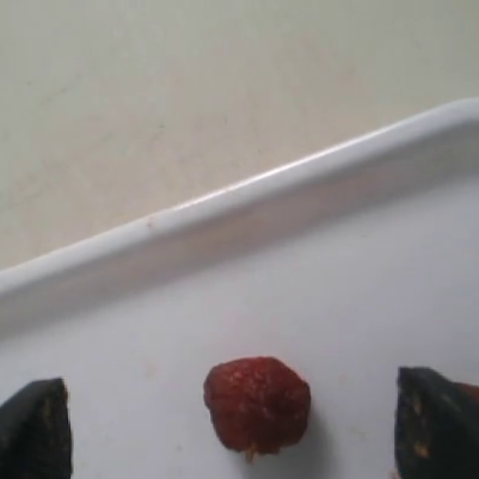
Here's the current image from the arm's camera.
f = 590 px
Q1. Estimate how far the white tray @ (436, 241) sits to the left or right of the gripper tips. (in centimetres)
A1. right 5.7

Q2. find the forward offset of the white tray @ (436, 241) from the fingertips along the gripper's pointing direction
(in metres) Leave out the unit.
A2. 0.052

